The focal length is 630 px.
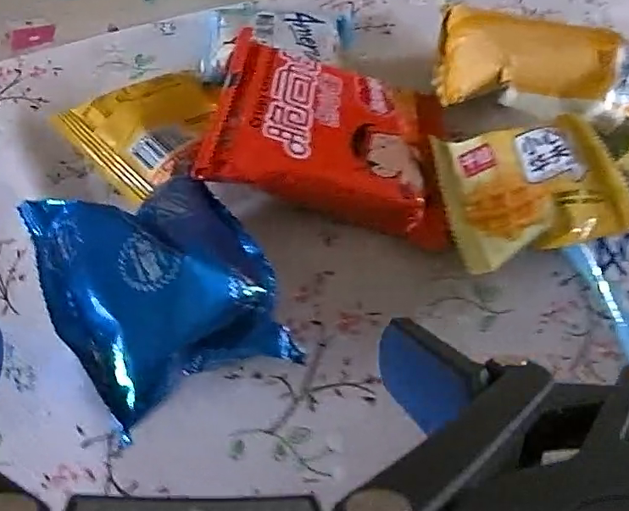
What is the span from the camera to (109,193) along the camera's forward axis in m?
0.264

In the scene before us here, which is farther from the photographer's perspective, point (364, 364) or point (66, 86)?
point (66, 86)

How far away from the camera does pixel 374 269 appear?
25.4cm

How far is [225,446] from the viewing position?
0.210m

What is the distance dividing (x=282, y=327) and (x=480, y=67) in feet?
0.505

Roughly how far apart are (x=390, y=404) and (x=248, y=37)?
171 mm

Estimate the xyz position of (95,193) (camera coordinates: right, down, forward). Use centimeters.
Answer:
(-9.5, -2.6, 26.3)

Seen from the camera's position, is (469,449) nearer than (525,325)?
Yes

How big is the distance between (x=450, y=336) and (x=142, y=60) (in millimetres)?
213

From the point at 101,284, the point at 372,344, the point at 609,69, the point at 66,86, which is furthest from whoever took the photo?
the point at 66,86

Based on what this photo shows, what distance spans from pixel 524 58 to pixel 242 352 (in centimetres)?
18.5

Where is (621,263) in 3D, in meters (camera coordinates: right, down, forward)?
(0.129, 0.007, 0.242)

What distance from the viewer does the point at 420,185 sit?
0.832ft

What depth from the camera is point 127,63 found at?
31.6 centimetres

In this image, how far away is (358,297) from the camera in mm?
246

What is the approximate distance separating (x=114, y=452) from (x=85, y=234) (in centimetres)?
7.6

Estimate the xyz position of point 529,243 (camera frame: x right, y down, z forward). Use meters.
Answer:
(0.088, -0.003, 0.248)

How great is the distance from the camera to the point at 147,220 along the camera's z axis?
0.664 ft

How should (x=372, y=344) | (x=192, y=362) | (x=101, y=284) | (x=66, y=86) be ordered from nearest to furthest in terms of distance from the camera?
1. (x=101, y=284)
2. (x=192, y=362)
3. (x=372, y=344)
4. (x=66, y=86)

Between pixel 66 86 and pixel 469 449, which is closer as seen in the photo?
pixel 469 449

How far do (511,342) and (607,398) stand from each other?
0.158 meters

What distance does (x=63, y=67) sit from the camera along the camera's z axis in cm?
30.9

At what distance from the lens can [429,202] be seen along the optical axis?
10.07 inches
